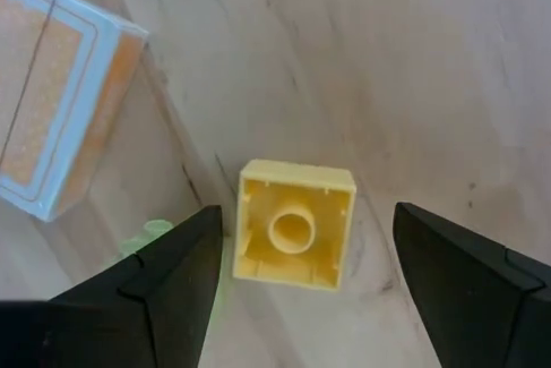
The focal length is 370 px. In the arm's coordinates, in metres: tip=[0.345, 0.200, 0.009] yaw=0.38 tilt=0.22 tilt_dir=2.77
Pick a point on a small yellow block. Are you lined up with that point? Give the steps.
Small yellow block: at (294, 227)
Spot straight below the gripper: (316, 224)
Gap right in the picture ≈ -0.006 m
Gap up in the picture ≈ 0.000 m
Picture right, in the arm's axes = (cos(yaw), sin(yaw)) = (cos(0.38), sin(0.38)) = (0.929, 0.371)
Picture up, in the arm's axes = (-sin(yaw), cos(yaw)) = (-0.371, 0.929)
Move = gap right × picture right + gap up × picture up = -0.006 × (0.929, 0.371) + 0.000 × (-0.371, 0.929) = (-0.006, -0.002) m
Target = tip + move = (0.345, 0.200) + (-0.006, -0.002) = (0.339, 0.198) m
Length of the move = √((-0.006)² + (-0.002)²) = 0.006 m
Lined up (within 0.02 m)? 0.006 < 0.02, so yes
